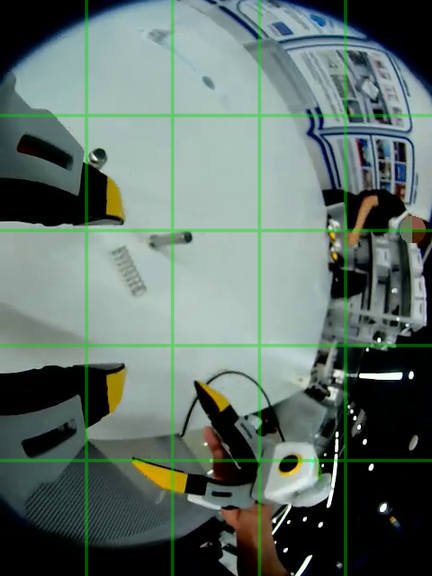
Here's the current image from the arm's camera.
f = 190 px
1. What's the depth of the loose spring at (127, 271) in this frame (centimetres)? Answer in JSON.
{"answer_cm": 18.1}
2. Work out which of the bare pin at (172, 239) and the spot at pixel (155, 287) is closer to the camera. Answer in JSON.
{"answer": "bare pin at (172, 239)"}
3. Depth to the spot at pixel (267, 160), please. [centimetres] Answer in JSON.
{"answer_cm": 37.3}
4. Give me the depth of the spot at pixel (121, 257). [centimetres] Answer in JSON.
{"answer_cm": 17.5}
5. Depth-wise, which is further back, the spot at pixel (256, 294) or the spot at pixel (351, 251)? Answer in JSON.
{"answer": "spot at pixel (351, 251)"}
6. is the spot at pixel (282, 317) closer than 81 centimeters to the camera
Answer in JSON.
{"answer": true}
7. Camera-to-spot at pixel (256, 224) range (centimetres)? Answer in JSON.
{"answer_cm": 35.4}
